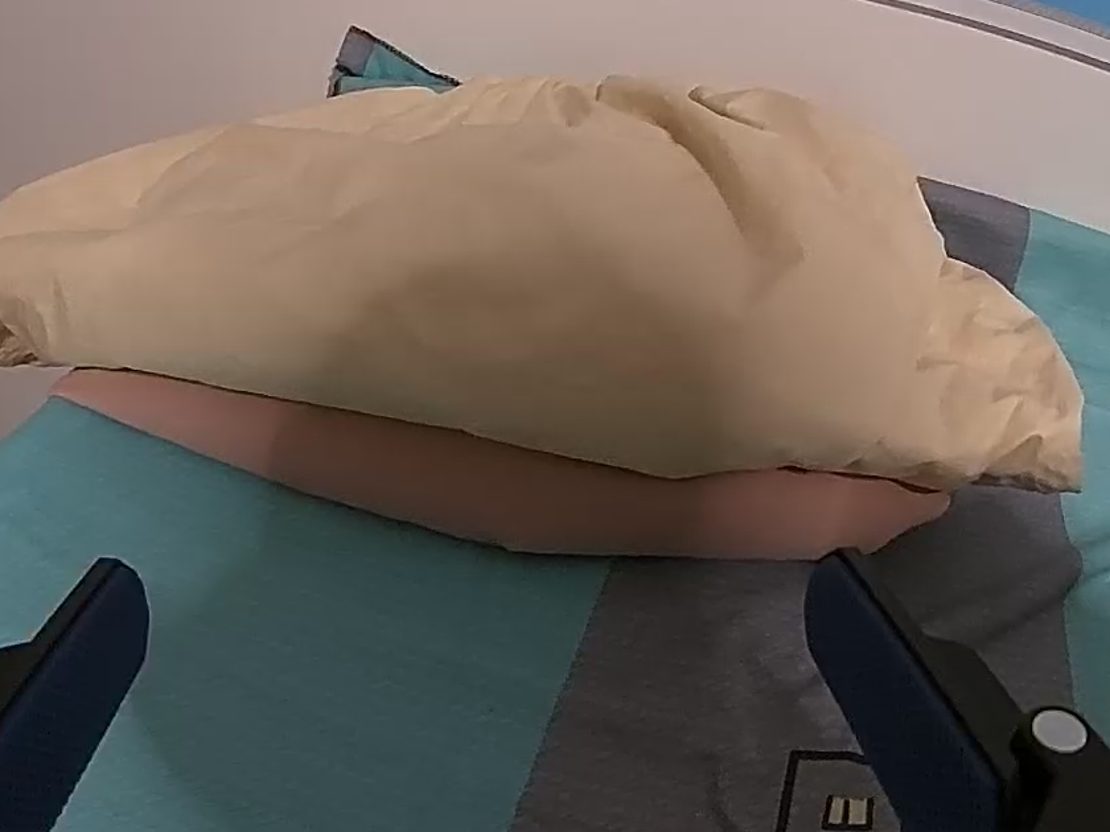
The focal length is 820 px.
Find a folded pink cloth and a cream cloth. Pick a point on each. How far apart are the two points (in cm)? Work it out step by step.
Folded pink cloth: at (576, 502), depth ≈ 23.0 cm
Cream cloth: at (469, 284), depth ≈ 23.6 cm
Gap in the image plane ≈ 7.0 cm
Depth gap = 23.6 - 23.0 = 0.6 cm
Distance = sqrt(gap in the image plane^2 + depth gap^2) = sqrt(7.0^2 + 0.6^2) = 7.0 cm
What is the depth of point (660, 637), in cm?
20.8
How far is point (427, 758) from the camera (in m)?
0.177
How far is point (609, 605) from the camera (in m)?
0.218
